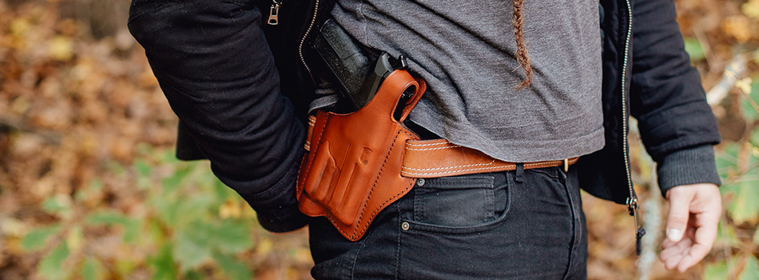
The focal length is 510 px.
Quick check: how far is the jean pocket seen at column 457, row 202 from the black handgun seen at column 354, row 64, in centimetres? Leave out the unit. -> 18.7
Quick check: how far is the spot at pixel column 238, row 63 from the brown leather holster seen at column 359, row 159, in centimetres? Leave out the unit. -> 16.6
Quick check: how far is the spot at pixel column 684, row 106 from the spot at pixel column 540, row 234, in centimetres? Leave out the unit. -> 29.2
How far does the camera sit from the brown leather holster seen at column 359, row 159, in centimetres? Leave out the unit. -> 57.4
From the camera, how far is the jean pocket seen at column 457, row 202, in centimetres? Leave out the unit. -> 54.3
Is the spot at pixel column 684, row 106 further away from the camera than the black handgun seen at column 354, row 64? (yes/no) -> Yes
